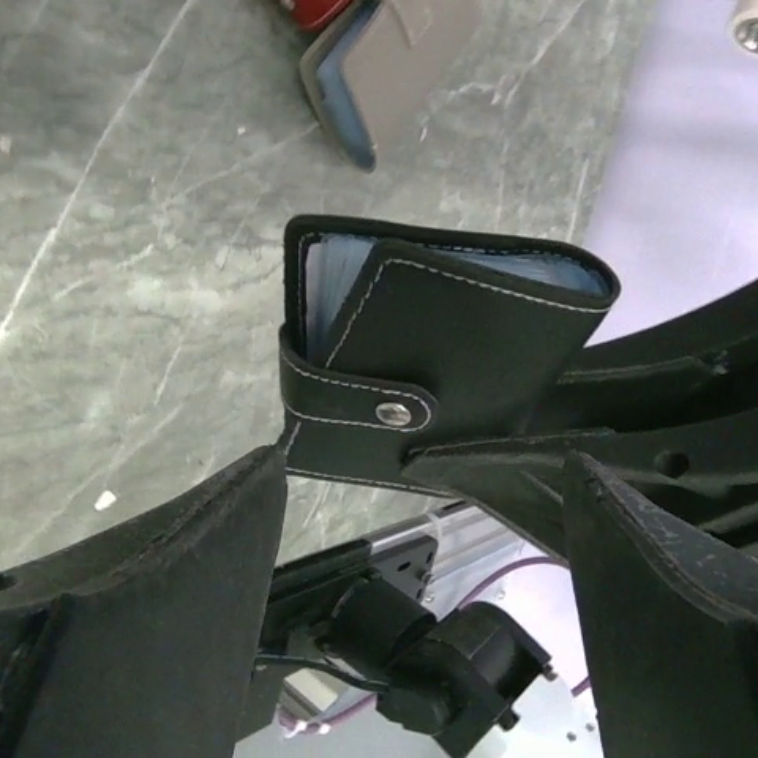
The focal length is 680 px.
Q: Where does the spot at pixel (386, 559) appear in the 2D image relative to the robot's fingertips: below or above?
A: below
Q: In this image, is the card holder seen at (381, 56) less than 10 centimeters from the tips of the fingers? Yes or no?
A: no
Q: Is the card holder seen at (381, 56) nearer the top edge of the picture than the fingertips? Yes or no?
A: yes
